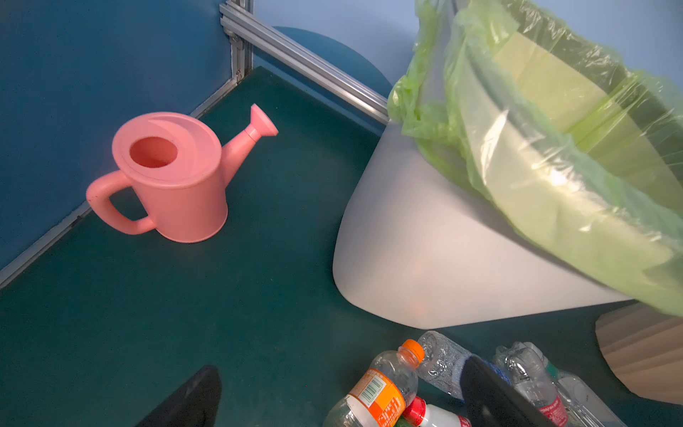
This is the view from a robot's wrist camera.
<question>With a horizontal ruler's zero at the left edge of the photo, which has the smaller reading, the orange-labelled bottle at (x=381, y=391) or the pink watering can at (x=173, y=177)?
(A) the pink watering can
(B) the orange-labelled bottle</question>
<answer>A</answer>
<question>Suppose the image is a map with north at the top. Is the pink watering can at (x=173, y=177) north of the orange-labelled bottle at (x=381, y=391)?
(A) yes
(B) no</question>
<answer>A</answer>
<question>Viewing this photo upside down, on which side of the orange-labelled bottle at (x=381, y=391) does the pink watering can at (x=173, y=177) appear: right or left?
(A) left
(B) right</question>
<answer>B</answer>
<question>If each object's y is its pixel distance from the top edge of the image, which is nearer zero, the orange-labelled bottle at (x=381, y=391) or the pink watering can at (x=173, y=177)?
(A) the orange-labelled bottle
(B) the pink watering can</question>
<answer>B</answer>
